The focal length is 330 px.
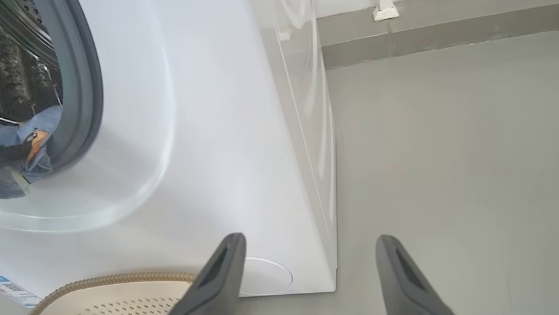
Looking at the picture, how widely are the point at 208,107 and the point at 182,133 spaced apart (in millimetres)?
38

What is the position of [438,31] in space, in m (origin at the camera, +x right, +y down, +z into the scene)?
(0.405, -0.321, 0.840)

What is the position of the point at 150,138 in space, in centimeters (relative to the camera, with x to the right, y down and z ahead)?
(-11.6, -1.7, 30.7)

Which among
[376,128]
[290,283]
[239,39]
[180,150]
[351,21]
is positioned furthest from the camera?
[351,21]

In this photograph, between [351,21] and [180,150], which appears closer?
[180,150]

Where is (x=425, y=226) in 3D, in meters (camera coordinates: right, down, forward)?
(0.230, 0.109, 0.497)

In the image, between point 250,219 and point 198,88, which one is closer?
point 198,88

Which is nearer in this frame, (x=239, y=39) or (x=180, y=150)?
(x=239, y=39)

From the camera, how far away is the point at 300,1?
1.310ft

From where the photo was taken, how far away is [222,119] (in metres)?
0.27

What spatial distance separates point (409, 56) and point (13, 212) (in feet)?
2.94

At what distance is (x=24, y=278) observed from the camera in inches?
19.55

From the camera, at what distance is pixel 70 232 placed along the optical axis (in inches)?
15.74

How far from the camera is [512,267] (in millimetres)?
408

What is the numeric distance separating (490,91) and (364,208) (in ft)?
1.38

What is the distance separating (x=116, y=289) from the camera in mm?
440

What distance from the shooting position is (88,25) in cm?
24.8

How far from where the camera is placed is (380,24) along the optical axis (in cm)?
90.1

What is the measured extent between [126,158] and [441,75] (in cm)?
73.7

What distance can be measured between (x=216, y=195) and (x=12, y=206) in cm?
27.0

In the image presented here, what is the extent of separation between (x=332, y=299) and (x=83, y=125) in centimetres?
36.8

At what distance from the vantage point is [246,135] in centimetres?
27.3

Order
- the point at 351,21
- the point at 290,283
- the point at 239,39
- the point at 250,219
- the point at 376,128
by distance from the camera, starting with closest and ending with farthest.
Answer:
1. the point at 239,39
2. the point at 250,219
3. the point at 290,283
4. the point at 376,128
5. the point at 351,21
